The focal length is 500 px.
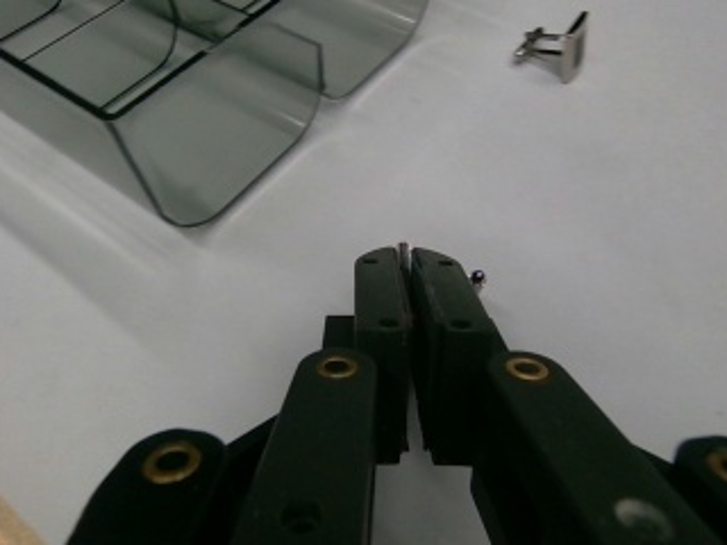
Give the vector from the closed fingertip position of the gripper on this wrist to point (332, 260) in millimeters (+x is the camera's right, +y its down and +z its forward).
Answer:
(-16, -10, 14)

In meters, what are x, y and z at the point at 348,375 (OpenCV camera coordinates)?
(-0.002, 0.014, 0.067)

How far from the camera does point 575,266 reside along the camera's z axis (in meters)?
0.126

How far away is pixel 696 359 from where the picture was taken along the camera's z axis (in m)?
0.113

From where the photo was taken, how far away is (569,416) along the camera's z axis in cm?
5.9

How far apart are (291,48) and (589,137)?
3.59 inches

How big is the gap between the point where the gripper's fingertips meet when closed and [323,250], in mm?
27

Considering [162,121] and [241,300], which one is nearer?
[162,121]

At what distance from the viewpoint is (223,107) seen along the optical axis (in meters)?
0.115

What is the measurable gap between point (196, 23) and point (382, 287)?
0.141m

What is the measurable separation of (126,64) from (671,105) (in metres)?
0.180

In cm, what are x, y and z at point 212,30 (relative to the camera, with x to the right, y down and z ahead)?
(-5.4, -8.6, 17.4)

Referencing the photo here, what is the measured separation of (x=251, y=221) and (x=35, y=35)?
121 millimetres

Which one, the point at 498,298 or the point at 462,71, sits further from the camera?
the point at 462,71

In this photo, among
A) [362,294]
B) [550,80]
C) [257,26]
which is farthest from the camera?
[550,80]

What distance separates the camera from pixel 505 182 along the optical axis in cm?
14.0

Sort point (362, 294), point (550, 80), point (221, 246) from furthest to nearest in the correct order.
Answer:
point (550, 80), point (221, 246), point (362, 294)

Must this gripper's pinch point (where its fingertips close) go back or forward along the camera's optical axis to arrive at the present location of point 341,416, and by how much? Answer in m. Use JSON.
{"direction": "back", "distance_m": 0.053}

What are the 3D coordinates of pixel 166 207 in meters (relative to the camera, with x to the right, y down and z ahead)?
(-0.047, -0.015, 0.118)

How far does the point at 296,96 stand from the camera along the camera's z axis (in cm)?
13.8

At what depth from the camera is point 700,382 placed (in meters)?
0.110

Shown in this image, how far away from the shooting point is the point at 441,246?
0.129 metres

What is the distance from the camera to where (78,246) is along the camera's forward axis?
0.424 ft

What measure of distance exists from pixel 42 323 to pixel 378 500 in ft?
0.294

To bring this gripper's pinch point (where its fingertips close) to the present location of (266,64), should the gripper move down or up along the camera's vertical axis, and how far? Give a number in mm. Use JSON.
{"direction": "up", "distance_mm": 57}

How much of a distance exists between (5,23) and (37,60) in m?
0.027

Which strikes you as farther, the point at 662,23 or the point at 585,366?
the point at 662,23
